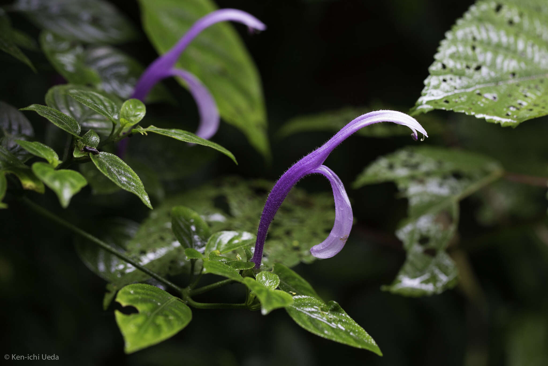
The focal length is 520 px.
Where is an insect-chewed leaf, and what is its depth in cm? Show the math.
Pixel: (149, 316)
Endpoints: (116, 320), (191, 311)
Size in the image = √((191 − 116)² + (320 − 311)²) = 76 px
True size ≈ 1.3 cm
Depth = focal length × true size ÷ size in the image = 520 × 1.3 ÷ 76 = 8.9 cm
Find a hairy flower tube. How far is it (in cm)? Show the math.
Pixel: (335, 181)
Endpoints: (256, 266), (391, 110)
Size in the image = √((391 − 256)² + (266 − 110)²) = 206 px
True size ≈ 4.1 cm
Depth = focal length × true size ÷ size in the image = 520 × 4.1 ÷ 206 = 10.3 cm
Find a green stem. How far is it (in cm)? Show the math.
Pixel: (97, 242)
Endpoints: (22, 198), (183, 291)
Size in the image = √((183 − 22)² + (291 − 198)²) = 186 px
True size ≈ 4.1 cm
Depth = focal length × true size ÷ size in the image = 520 × 4.1 ÷ 186 = 11.5 cm
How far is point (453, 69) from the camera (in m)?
0.12
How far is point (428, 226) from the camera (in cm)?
16.1
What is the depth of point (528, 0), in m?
0.16
